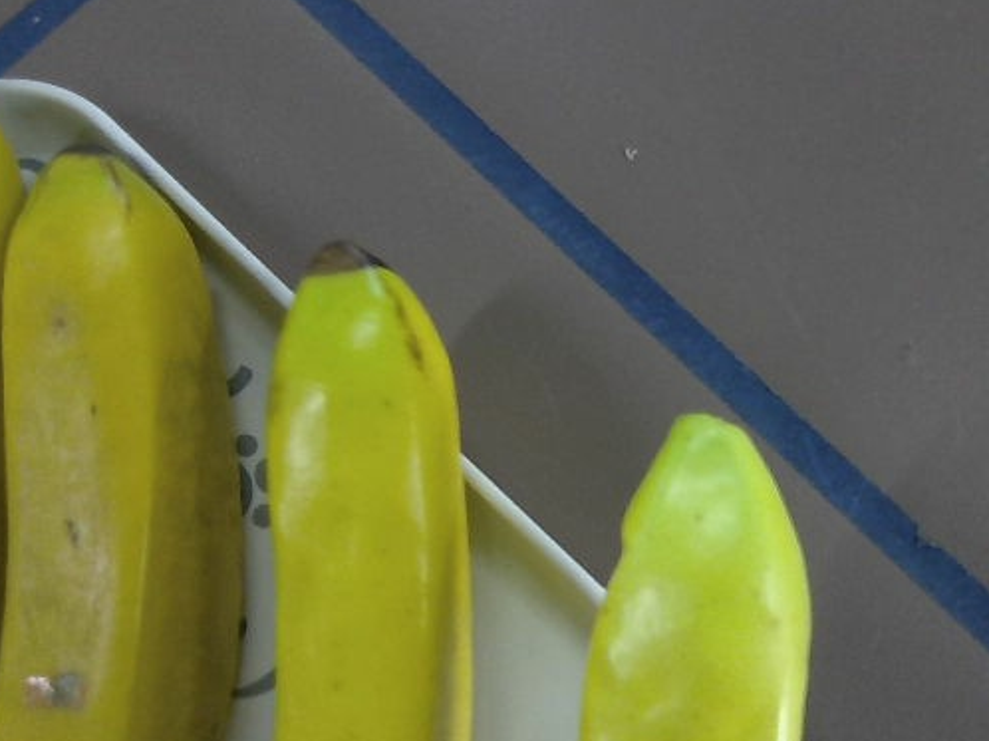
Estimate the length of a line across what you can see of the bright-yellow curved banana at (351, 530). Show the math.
Physical size ≈ 3.3 cm
Edge pixels: (273, 531), (465, 530)
Apparent size = √((465 - 273)² + (531 - 530)²) = 192 px
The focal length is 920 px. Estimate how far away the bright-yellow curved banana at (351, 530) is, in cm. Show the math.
Depth = focal length × physical size / apparent size = 920 × 3.3 / 192 = 15.8 cm
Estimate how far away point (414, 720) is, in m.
0.15
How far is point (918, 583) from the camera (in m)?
0.20
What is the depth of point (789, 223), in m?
0.22
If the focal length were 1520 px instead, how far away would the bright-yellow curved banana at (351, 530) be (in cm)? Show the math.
Depth = focal length × physical size / apparent size = 1520 × 3.3 / 192 = 26.1 cm
